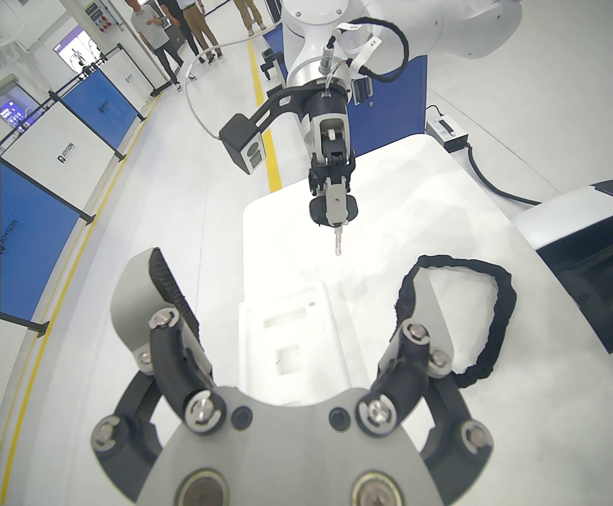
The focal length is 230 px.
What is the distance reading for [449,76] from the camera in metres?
1.67

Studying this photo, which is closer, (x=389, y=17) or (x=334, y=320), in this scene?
(x=389, y=17)

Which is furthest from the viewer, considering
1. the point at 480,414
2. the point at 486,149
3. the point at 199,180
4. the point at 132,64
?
the point at 132,64

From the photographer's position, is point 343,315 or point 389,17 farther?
point 343,315

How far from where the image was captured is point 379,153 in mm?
659

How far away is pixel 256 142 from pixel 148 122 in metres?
5.08

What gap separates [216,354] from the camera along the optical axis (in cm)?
119.2

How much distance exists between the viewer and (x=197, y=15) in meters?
3.26

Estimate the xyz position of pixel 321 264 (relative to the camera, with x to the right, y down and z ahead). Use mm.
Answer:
(67, 19, 550)

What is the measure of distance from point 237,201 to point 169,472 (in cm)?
185.6

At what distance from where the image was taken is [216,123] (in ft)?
8.91

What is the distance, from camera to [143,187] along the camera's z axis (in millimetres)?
2602

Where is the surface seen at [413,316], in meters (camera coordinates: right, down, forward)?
(0.049, 0.024, 0.093)

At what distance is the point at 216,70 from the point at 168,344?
5.31 m

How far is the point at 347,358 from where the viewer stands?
16.69 inches

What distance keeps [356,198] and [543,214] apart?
587mm

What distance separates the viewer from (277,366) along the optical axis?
435mm

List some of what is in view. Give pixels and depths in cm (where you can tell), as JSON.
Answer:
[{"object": "key", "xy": [338, 241]}, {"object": "black cable", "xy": [494, 188]}, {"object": "small grey box", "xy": [446, 128], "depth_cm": 131.4}]
